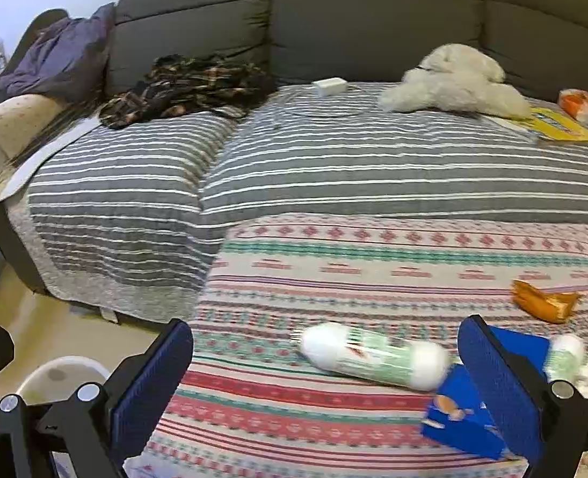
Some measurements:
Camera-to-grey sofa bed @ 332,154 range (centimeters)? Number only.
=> 42.4
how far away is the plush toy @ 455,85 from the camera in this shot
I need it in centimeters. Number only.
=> 47.8
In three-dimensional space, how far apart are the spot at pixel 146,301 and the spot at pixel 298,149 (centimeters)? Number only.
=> 39.9
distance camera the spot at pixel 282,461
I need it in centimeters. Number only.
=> 19.4
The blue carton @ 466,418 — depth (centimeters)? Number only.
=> 17.7
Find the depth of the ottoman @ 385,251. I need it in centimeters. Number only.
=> 33.9
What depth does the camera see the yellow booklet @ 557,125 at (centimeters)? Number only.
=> 46.4
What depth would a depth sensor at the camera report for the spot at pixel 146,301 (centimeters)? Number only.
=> 58.0
